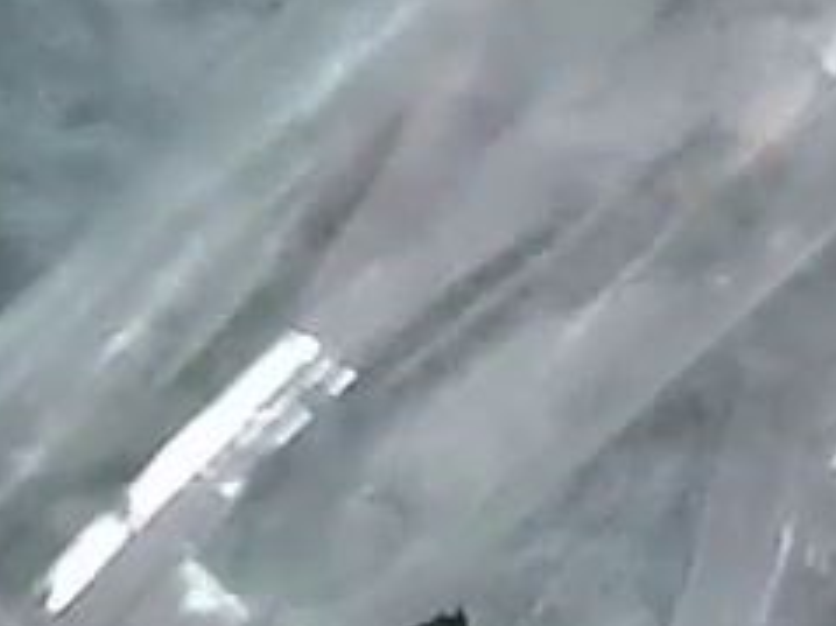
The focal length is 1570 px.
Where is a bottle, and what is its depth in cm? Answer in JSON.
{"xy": [634, 43], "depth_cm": 14.1}
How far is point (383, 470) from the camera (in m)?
0.153
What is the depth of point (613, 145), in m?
0.143
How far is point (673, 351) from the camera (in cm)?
15.1
